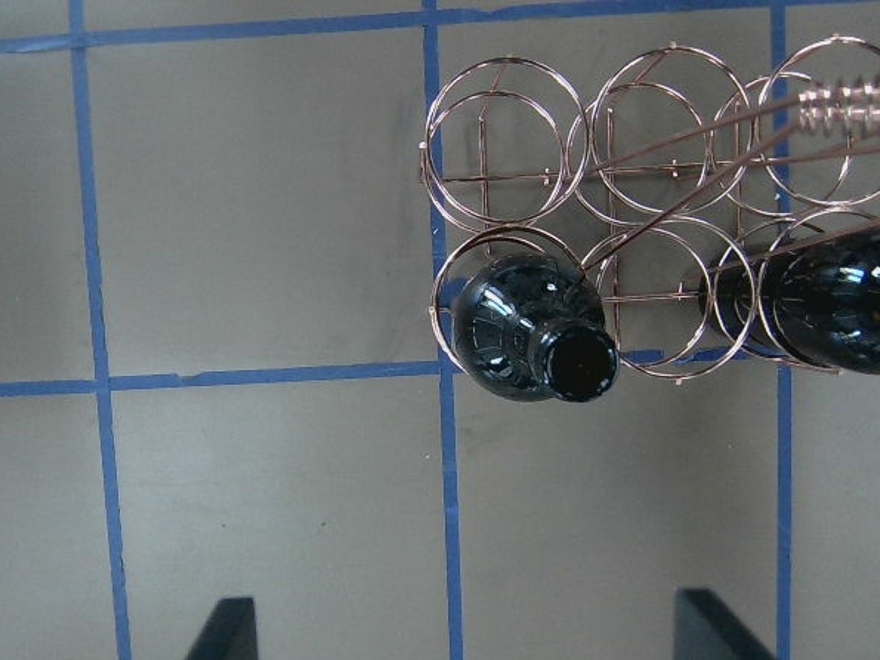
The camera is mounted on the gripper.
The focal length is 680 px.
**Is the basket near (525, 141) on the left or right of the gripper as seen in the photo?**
Right

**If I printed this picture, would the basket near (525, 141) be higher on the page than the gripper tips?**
Yes

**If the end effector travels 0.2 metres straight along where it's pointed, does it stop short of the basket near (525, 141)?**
Yes

